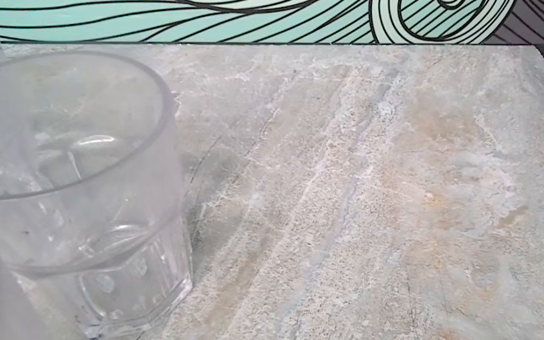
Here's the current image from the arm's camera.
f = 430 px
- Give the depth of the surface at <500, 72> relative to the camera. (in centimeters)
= 37
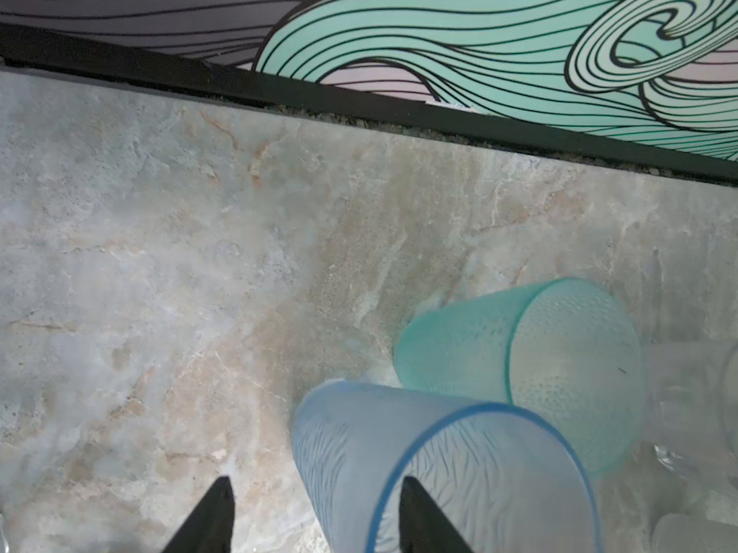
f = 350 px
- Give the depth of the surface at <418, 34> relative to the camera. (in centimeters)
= 25
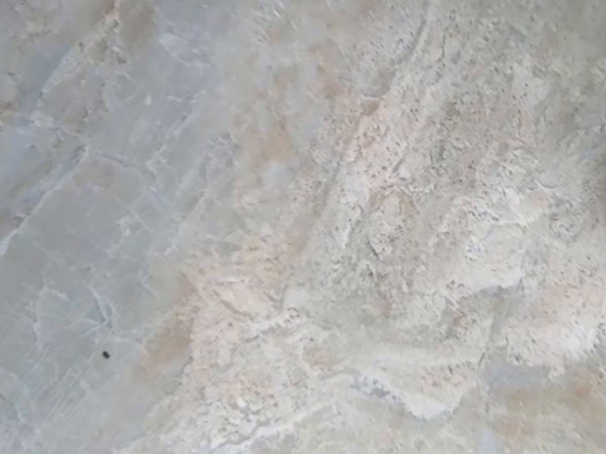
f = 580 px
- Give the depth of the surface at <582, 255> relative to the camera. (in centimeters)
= 19
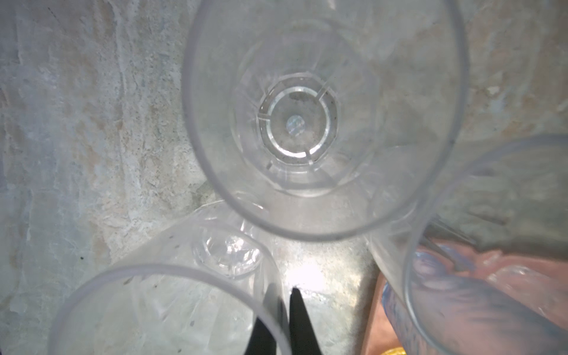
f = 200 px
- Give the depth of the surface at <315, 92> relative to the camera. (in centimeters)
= 14
